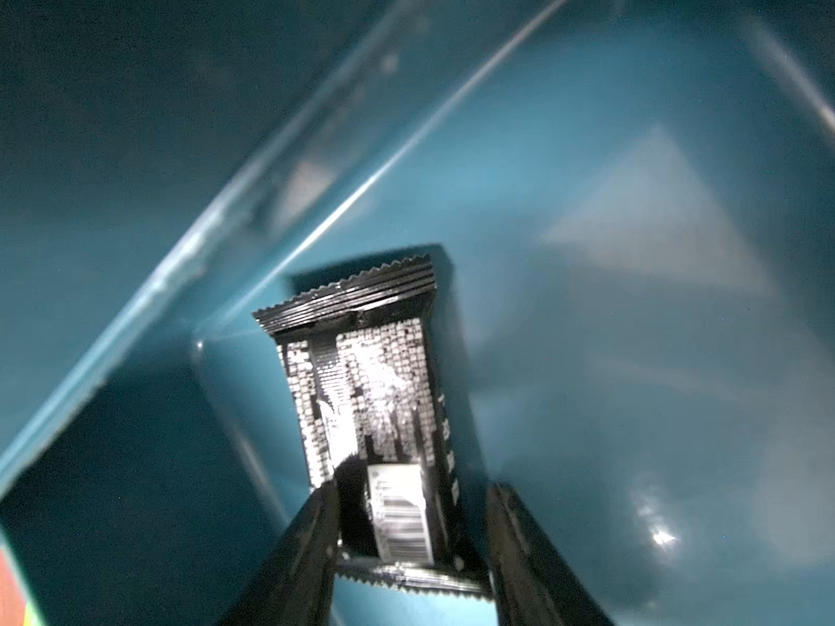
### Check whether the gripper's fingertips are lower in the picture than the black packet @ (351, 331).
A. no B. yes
B. yes

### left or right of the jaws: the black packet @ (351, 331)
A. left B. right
A. left

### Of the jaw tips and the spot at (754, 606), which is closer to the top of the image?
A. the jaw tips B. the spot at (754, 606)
A. the jaw tips

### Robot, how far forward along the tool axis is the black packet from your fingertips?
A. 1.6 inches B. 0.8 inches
B. 0.8 inches

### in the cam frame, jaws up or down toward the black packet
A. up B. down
A. up

